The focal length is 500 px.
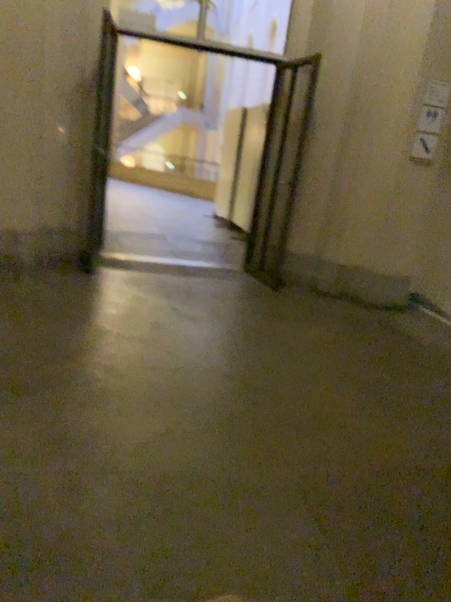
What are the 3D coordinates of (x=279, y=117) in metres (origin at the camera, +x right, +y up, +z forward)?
(0.53, 1.71, 4.90)

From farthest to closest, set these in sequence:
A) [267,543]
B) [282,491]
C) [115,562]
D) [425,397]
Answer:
[425,397]
[282,491]
[267,543]
[115,562]

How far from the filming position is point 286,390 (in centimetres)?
279

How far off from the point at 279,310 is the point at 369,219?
51.5 inches

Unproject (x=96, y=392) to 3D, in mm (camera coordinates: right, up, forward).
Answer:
(-622, -476, 2445)

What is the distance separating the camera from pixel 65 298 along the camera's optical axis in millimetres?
3701

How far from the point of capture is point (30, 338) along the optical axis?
116 inches

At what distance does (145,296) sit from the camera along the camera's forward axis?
410 cm

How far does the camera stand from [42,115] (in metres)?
4.20

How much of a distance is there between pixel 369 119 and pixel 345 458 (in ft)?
11.2

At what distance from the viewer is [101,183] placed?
4.47 metres

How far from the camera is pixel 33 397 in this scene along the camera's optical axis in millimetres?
2328

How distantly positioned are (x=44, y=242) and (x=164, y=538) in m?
3.40

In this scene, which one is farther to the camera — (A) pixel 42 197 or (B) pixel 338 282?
(B) pixel 338 282

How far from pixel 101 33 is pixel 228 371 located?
135 inches

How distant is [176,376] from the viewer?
276cm

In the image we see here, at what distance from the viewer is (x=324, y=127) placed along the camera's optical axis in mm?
4824

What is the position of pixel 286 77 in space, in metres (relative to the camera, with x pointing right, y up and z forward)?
(0.58, 2.03, 4.73)

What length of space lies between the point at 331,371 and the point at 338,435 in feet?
2.52

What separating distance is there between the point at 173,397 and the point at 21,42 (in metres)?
3.06

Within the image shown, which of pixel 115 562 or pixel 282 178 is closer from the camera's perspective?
pixel 115 562

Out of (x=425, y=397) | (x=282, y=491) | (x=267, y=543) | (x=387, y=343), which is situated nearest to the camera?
(x=267, y=543)

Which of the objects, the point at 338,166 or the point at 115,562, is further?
the point at 338,166
